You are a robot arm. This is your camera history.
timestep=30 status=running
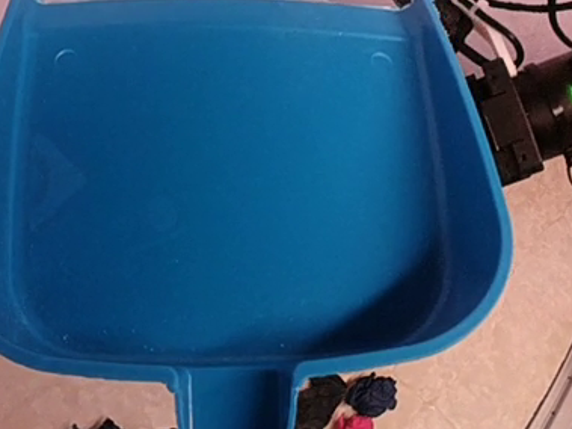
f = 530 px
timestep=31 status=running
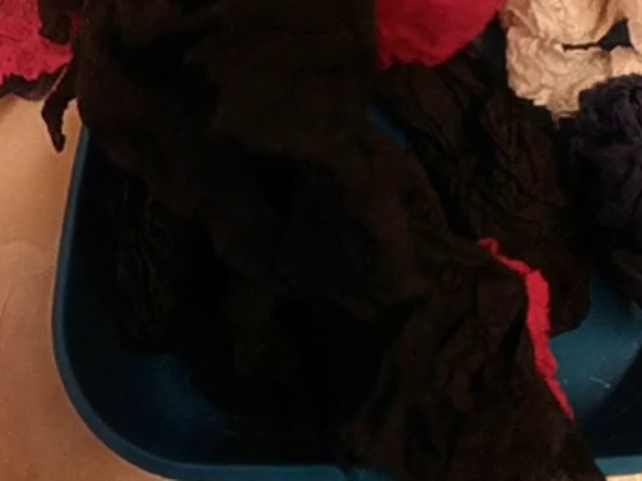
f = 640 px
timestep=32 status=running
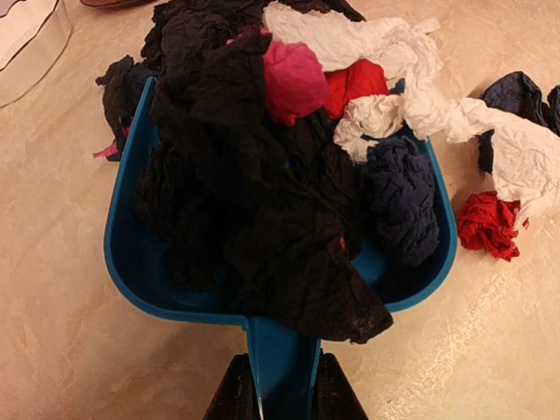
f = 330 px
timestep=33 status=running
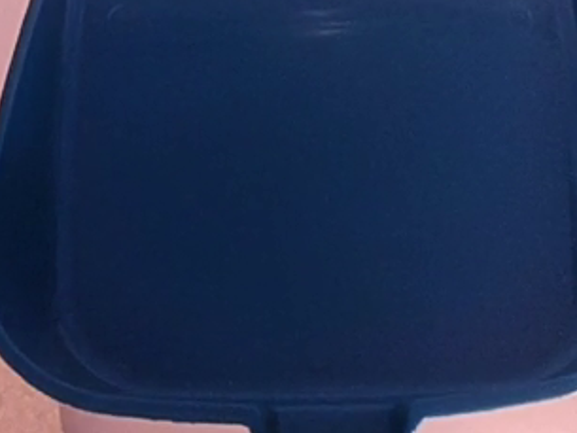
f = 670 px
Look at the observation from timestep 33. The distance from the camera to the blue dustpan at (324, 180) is 0.125 metres.
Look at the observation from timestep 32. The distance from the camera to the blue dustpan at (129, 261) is 0.101 metres.
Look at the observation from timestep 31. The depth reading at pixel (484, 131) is 0.095 metres.
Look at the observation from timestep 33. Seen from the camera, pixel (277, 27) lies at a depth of 0.137 metres.
